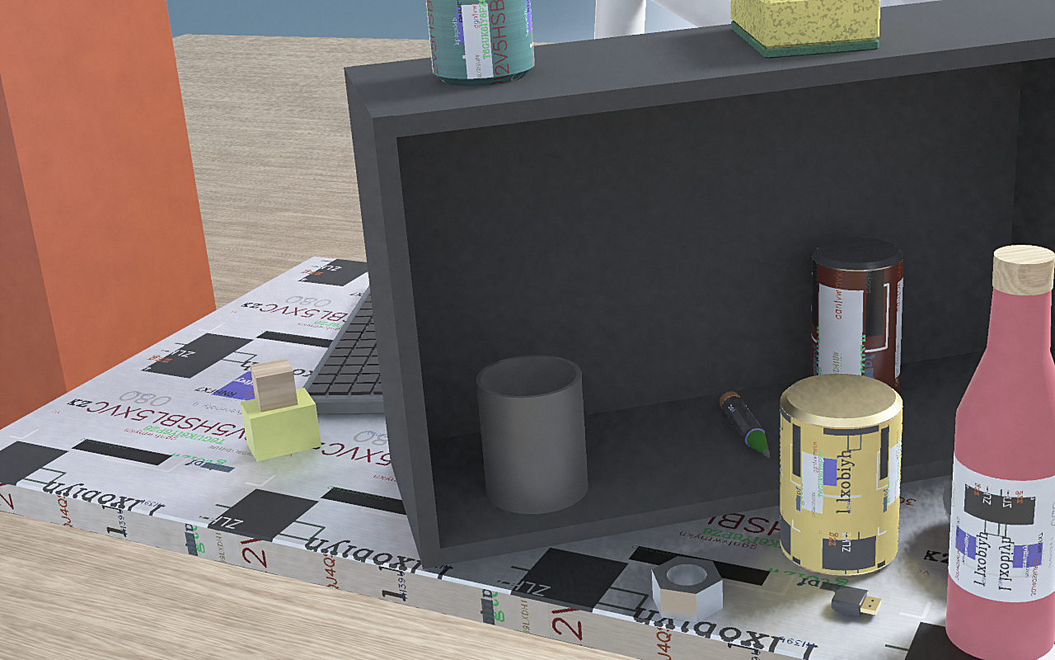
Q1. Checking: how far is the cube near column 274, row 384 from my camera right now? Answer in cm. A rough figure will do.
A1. 108

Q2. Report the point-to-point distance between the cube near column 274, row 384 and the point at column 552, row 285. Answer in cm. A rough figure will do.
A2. 23

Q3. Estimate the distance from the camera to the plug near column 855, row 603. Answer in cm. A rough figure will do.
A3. 83

